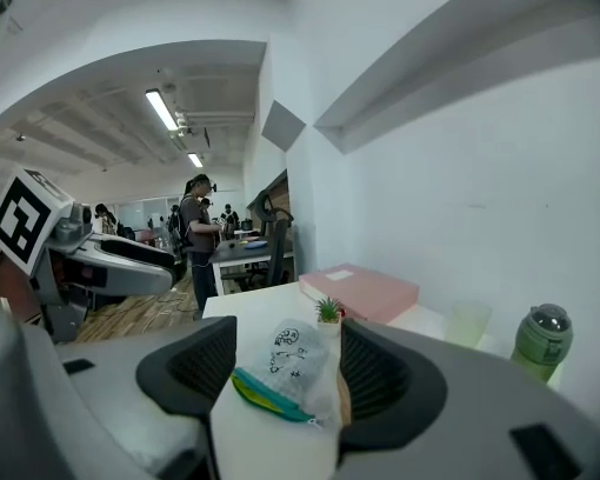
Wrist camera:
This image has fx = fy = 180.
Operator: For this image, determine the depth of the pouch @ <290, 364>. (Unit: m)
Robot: 0.259
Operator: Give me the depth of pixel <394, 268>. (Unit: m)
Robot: 0.637
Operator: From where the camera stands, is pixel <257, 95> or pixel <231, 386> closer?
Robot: pixel <231, 386>
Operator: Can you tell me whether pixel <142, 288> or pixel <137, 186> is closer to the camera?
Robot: pixel <142, 288>
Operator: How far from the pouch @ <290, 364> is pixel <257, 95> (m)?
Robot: 3.153
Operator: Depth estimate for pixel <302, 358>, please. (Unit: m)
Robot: 0.282
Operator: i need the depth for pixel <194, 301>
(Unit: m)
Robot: 2.173
